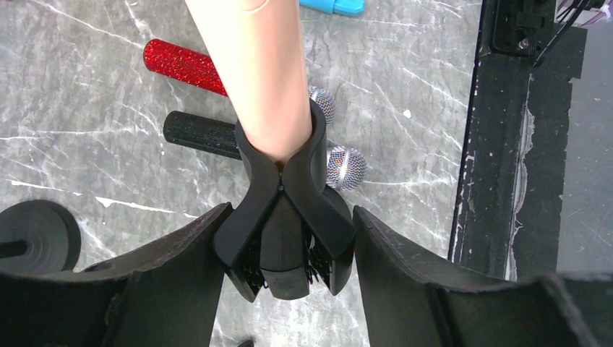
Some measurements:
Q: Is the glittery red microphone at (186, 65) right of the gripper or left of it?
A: left
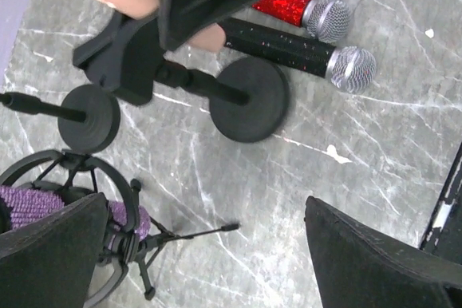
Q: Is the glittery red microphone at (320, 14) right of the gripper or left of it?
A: right
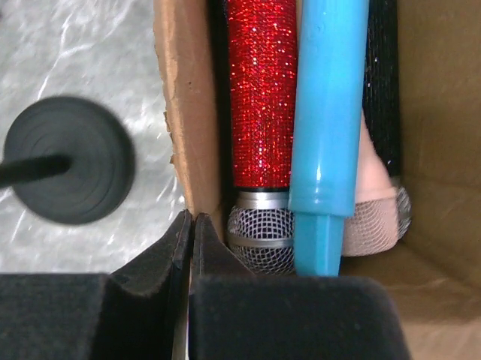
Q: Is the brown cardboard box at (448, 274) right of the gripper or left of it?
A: right
